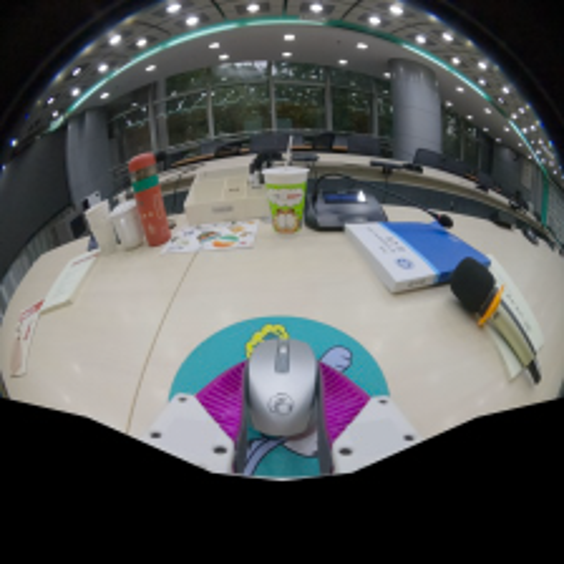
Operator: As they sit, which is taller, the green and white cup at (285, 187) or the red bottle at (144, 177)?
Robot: The red bottle is taller.
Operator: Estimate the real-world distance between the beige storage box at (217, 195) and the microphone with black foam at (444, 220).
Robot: They're about 57.8 centimetres apart.
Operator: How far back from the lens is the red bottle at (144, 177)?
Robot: Roughly 36.6 centimetres from the viewpoint.
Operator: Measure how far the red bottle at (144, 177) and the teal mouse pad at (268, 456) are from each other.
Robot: Straight line: 52.0 centimetres.
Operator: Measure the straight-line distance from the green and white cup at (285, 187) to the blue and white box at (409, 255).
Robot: Roughly 25.2 centimetres.
